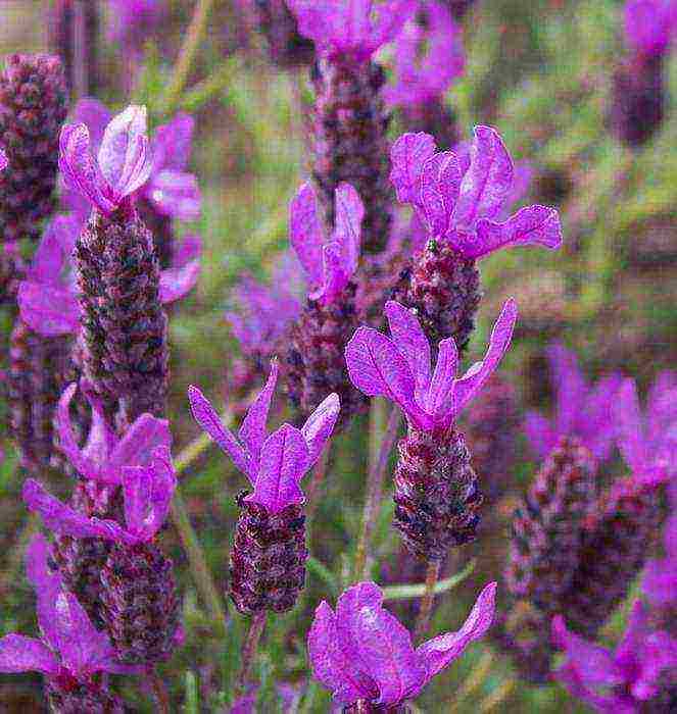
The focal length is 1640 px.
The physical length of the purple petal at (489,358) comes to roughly 0.6 in.
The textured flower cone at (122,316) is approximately 0.5 in in width.
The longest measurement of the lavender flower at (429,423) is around 1.3 in.
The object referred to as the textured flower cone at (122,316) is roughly 1.1 in long.
